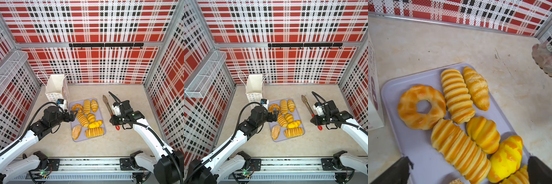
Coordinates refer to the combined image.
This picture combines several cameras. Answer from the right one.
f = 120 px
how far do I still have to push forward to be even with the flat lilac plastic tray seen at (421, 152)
Approximately 120 mm
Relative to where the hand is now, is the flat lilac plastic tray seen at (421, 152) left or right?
Left
